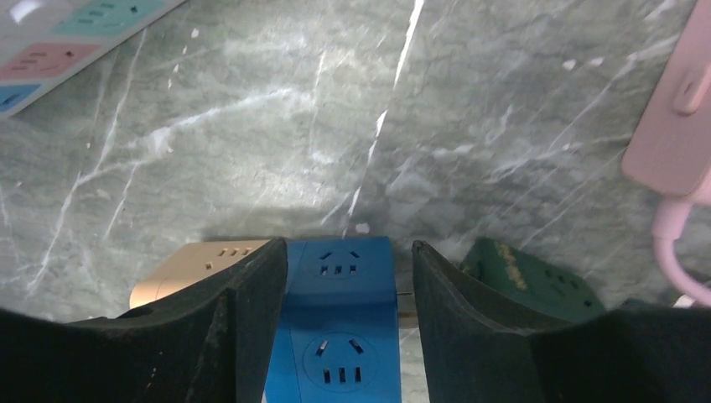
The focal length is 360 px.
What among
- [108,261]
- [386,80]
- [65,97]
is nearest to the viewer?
[386,80]

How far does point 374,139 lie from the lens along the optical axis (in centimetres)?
17.9

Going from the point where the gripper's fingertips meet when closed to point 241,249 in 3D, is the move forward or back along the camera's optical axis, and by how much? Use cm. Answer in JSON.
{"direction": "forward", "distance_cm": 3.9}

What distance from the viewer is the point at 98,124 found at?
0.202 meters

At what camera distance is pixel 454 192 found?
0.593 feet

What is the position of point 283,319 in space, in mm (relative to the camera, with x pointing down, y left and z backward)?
(46, 30, -140)

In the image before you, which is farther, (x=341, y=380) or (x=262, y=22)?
(x=262, y=22)

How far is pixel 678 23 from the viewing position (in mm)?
144

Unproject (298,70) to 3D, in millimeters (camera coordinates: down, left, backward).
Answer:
(-62, 31, -174)

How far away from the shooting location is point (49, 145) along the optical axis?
212 millimetres

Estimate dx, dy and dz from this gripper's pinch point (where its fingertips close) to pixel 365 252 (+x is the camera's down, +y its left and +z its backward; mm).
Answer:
(6, -8, -20)

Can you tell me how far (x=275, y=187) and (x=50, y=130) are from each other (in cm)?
13.8

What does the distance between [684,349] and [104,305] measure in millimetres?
301

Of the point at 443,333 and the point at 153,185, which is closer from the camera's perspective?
the point at 443,333

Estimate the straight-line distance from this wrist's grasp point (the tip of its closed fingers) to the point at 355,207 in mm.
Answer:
46

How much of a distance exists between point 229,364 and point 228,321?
0.010m

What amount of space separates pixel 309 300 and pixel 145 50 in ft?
0.499

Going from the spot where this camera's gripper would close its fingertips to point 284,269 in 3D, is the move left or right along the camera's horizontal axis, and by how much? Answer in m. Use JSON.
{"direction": "left", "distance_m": 0.024}

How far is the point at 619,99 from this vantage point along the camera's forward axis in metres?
0.156

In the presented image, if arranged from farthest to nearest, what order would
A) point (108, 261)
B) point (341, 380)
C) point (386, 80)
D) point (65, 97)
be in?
point (108, 261) > point (65, 97) > point (386, 80) > point (341, 380)

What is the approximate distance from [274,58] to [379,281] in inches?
4.55

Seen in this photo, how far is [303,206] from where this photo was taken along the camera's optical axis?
0.197 metres

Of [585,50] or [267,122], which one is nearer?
[585,50]

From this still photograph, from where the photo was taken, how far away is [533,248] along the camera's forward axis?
0.183m

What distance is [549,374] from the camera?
0.148ft

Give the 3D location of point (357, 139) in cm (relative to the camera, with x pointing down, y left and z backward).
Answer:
(-3.0, 0.2, -18.1)

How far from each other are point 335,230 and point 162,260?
11.5cm
